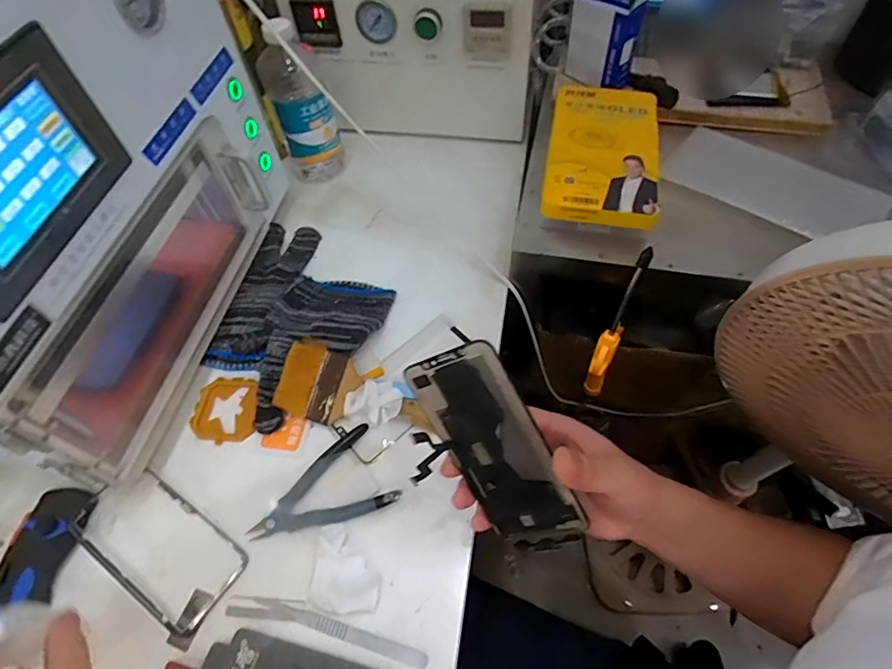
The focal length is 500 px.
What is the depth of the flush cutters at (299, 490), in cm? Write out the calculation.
Opposite edges: (250, 539), (367, 424)
Actual size ≈ 13.5 cm
Apparent size = sqrt((367 - 250)^2 + (539 - 424)^2) = 164 px
Distance = focal length * actual size / apparent size = 500 * 13.5 / 164 = 41.2 cm
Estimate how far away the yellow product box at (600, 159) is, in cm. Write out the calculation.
Opposite edges: (602, 88), (602, 226)
Actual size ≈ 14.0 cm
Apparent size = 226 - 88 = 138 px
Distance = focal length * actual size / apparent size = 500 * 14.0 / 138 = 50.7 cm
